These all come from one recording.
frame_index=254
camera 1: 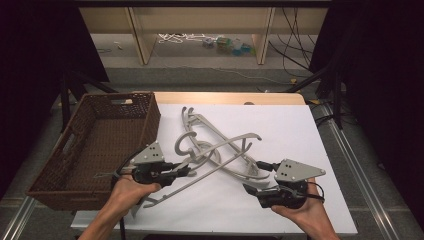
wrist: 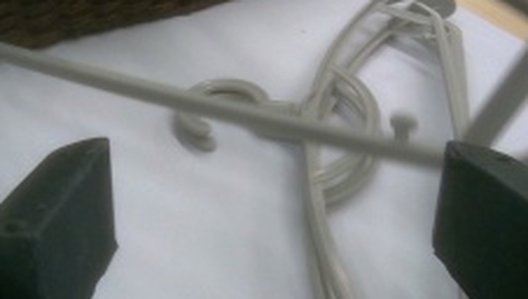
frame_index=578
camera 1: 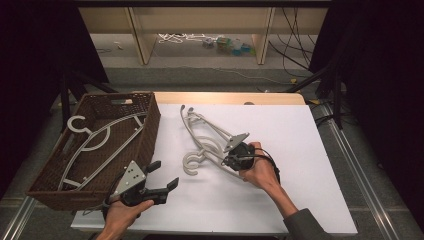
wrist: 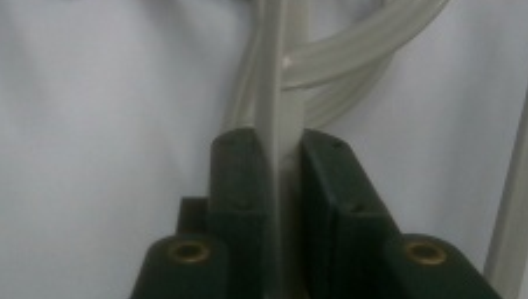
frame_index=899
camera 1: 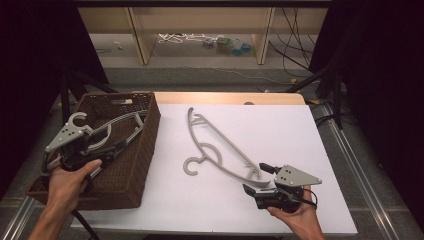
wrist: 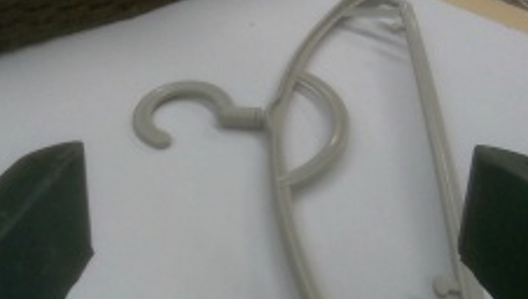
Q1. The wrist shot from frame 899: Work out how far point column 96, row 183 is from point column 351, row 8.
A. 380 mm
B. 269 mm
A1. B. 269 mm

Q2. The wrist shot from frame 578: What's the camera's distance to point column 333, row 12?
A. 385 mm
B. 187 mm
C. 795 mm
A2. B. 187 mm

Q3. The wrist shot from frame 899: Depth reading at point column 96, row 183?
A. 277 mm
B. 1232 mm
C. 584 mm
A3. A. 277 mm

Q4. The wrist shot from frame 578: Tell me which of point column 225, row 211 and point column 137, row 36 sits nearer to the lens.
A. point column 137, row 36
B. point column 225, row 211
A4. B. point column 225, row 211

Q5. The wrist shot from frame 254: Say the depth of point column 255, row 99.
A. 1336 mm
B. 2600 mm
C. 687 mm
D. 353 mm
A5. D. 353 mm

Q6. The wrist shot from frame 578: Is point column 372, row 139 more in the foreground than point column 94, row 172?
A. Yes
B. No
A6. B. No

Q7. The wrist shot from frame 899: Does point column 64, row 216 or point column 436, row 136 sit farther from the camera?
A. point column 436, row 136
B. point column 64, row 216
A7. A. point column 436, row 136

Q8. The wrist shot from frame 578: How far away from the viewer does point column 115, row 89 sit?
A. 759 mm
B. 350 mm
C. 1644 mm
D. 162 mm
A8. D. 162 mm

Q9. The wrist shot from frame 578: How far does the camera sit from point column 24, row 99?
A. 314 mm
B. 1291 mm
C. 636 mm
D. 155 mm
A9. D. 155 mm

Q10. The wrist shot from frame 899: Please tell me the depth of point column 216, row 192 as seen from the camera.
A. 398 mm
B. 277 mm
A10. B. 277 mm

